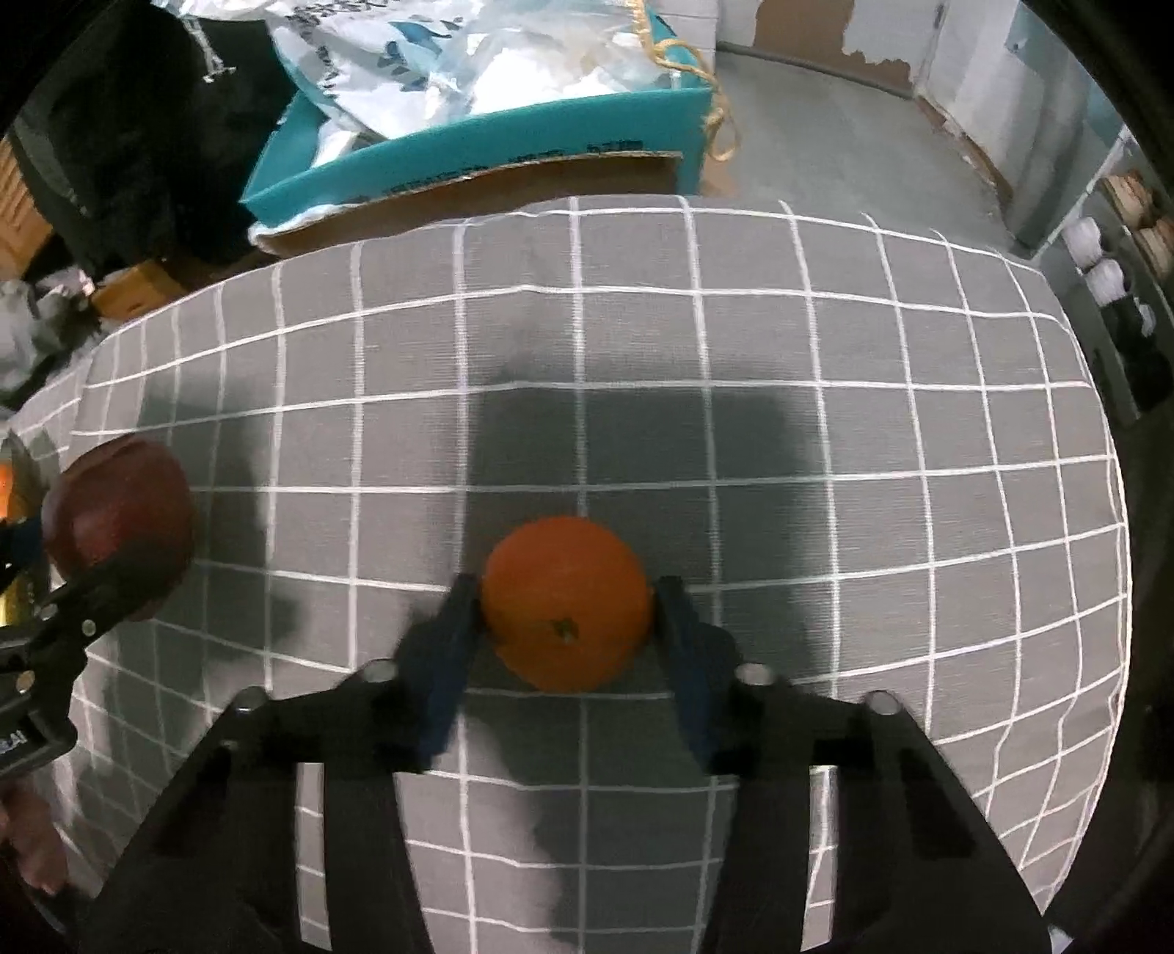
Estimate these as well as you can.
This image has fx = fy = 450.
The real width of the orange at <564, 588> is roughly 1.6in.
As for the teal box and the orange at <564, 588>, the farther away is the teal box.
